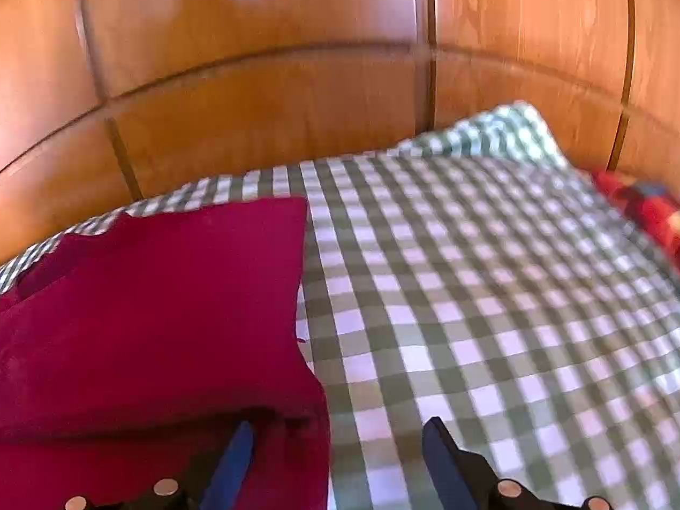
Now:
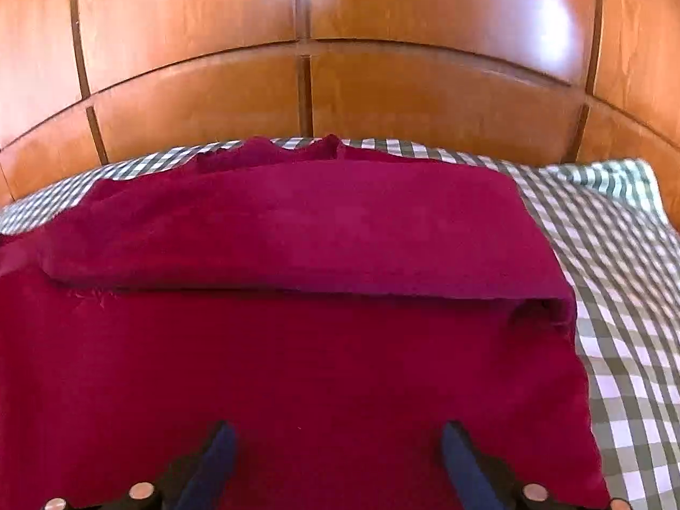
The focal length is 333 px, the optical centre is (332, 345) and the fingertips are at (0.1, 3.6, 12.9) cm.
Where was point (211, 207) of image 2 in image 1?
[12, 348]
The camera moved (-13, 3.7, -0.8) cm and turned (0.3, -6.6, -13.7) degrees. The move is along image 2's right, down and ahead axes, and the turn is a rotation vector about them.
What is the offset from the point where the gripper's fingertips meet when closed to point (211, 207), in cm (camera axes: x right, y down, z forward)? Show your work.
In image 1: (12, 348)
Lens distortion: too large to triangulate
Depth by eye: about 18.9 cm
Right of the camera: about -7.8 cm
Down from the camera: about -8.8 cm
From the fingertips = (right, down, depth) - fingertips = (-7.8, -8.8, 18.9) - (0.1, 3.6, 12.9) = (-7.9, -12.4, 6.0) cm
If I closed now, would that point be between the fingertips? no
